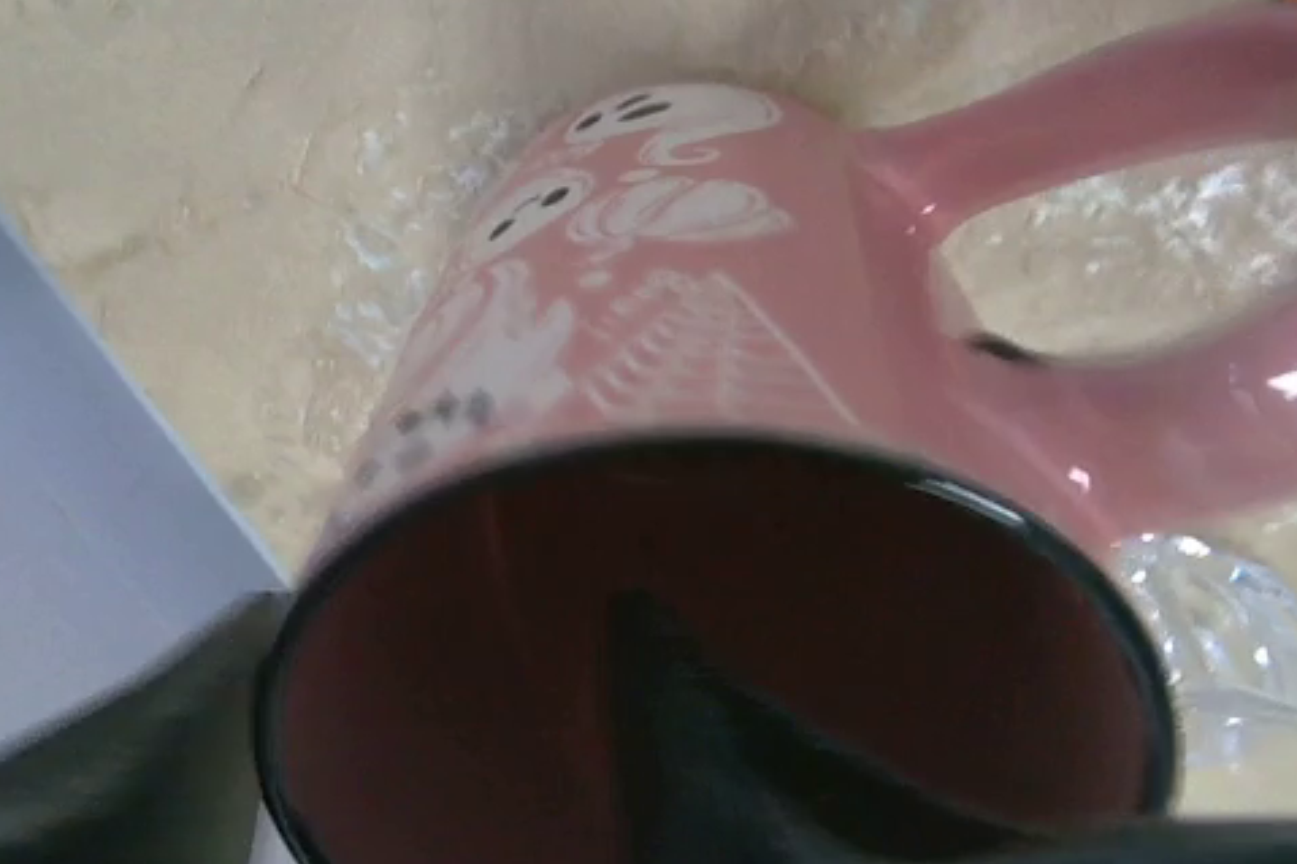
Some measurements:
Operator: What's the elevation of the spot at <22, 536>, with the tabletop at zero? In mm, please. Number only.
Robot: 25
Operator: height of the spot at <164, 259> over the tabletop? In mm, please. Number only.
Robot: 0
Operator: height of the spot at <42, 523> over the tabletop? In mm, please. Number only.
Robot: 19
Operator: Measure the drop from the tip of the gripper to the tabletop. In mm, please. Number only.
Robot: 84
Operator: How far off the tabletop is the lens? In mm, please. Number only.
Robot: 191
